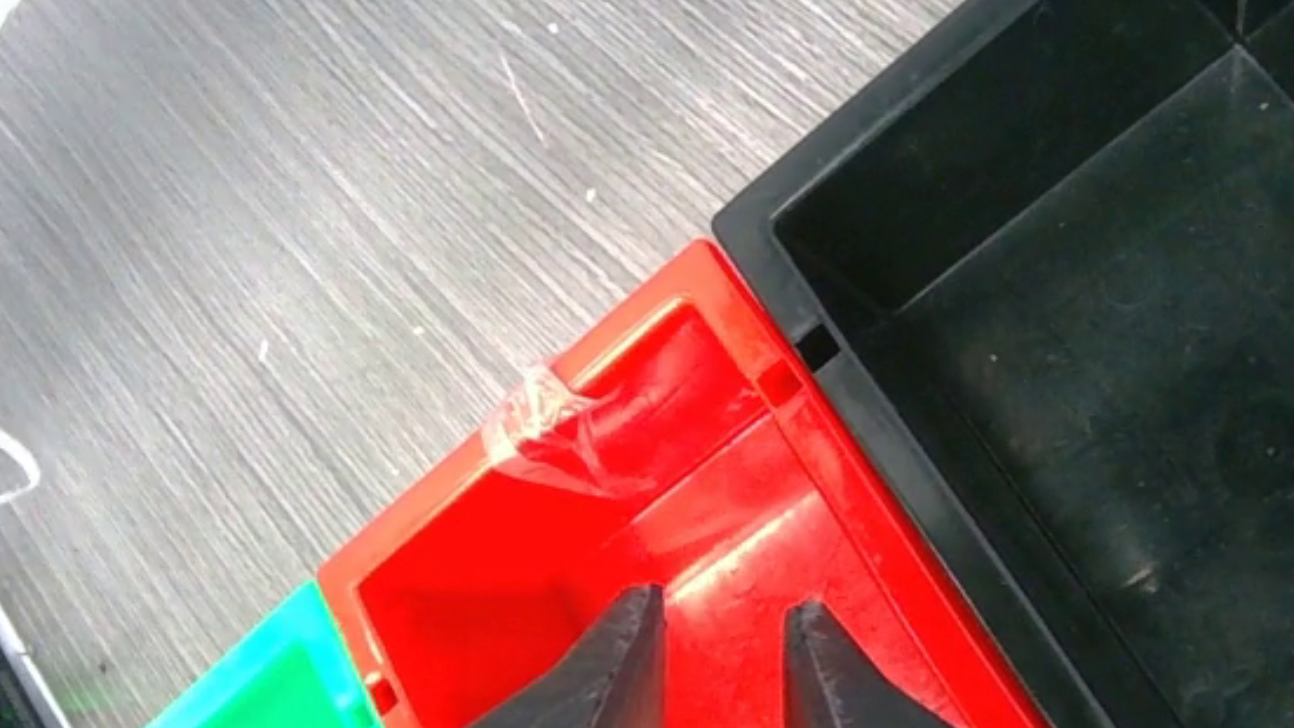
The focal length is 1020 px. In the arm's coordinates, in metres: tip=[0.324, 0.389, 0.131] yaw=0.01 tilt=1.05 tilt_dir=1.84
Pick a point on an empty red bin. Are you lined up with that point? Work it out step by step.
Empty red bin: pixel (461, 604)
Where the gripper would land if it went straight down: (909, 619)
Offset right in the picture ≈ -0.101 m
Offset up in the picture ≈ 0.004 m
Picture right, in the arm's axes = (cos(yaw), sin(yaw)) = (cos(0.01), sin(0.01)) = (1.000, 0.010)
Picture up, in the arm's axes = (-sin(yaw), cos(yaw)) = (-0.010, 1.000)
Move = offset right · picture right + offset up · picture up = -0.101 · (1.000, 0.010) + 0.004 · (-0.010, 1.000) = (-0.101, 0.003) m
New position = tip + move = (0.324, 0.389) + (-0.101, 0.003) = (0.223, 0.392) m
Length of the move = √((-0.101)² + 0.003²) = 0.101 m
Lined up (within 0.02 m)? 0.101 ≥ 0.02, so no
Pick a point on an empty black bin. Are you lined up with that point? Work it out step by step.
Empty black bin: pixel (1259, 393)
Where the gripper would land if it went straight down: (909, 619)
Offset right in the picture ≈ 0.080 m
Offset up in the picture ≈ 0.049 m
Picture right, in the arm's axes = (cos(yaw), sin(yaw)) = (cos(0.01), sin(0.01)) = (1.000, 0.010)
Picture up, in the arm's axes = (-sin(yaw), cos(yaw)) = (-0.010, 1.000)
Move = offset right · picture right + offset up · picture up = 0.080 · (1.000, 0.010) + 0.049 · (-0.010, 1.000) = (0.080, 0.050) m
New position = tip + move = (0.324, 0.389) + (0.080, 0.050) = (0.404, 0.439) m
Length of the move = √(0.080² + 0.050²) = 0.094 m
Lined up (within 0.02 m)? 0.094 ≥ 0.02, so no
